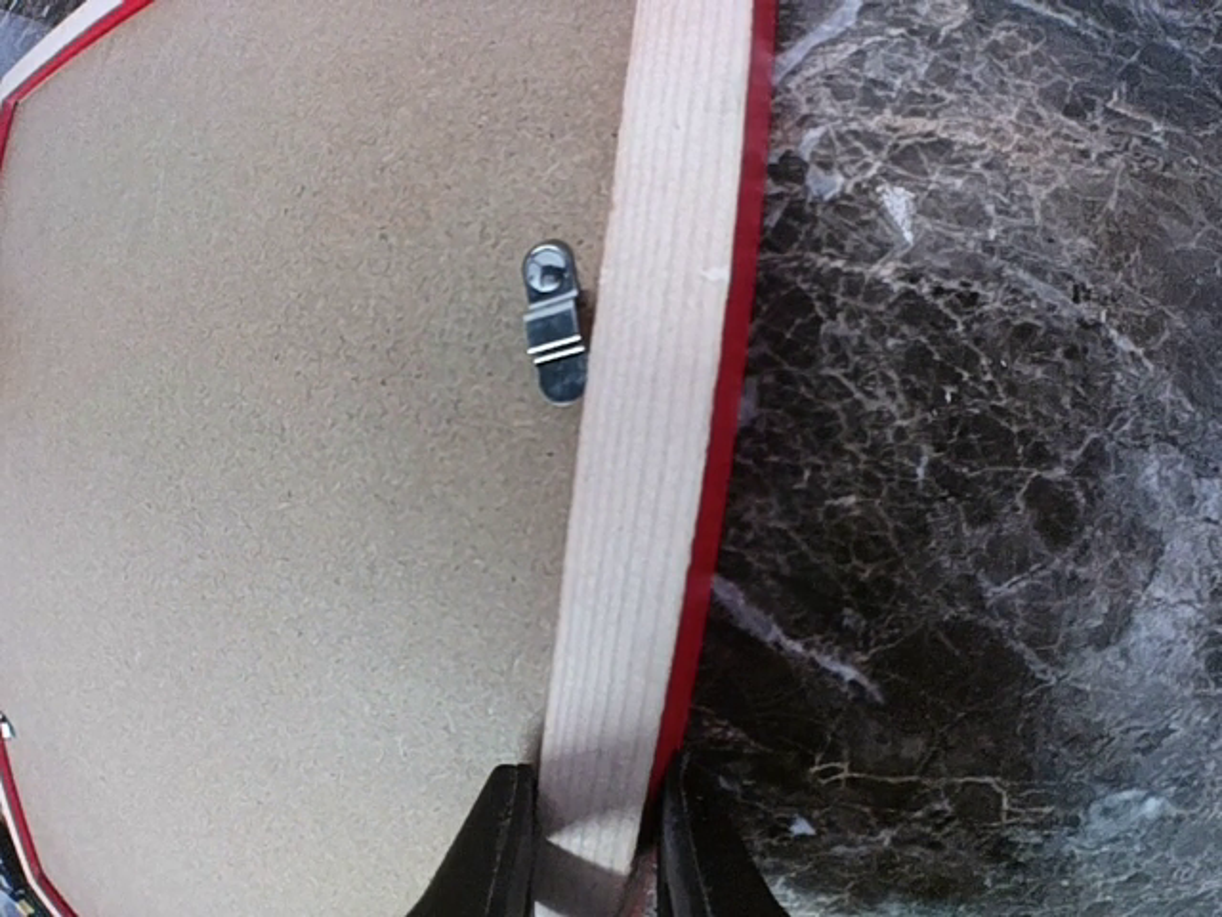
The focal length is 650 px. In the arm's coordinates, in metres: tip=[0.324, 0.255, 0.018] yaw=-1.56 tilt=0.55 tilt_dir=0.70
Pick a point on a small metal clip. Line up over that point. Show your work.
Small metal clip: at (548, 268)
Spot straight below the gripper: (596, 791)
Offset right in the image: about -0.007 m
Offset up in the image: about 0.079 m
Image right, in the arm's axes = (cos(yaw), sin(yaw)) = (cos(-1.56), sin(-1.56)) = (0.011, -1.000)
Image up, in the arm's axes = (-sin(yaw), cos(yaw)) = (1.000, 0.011)
Move = offset right * image right + offset up * image up = -0.007 * (0.011, -1.000) + 0.079 * (1.000, 0.011) = (0.079, 0.008) m
Goal = tip + move = (0.324, 0.255) + (0.079, 0.008) = (0.403, 0.263) m
Length of the move = sqrt(0.079^2 + 0.008^2) = 0.079 m
Lined up already (within 0.02 m)? 0.079 >= 0.02, so no
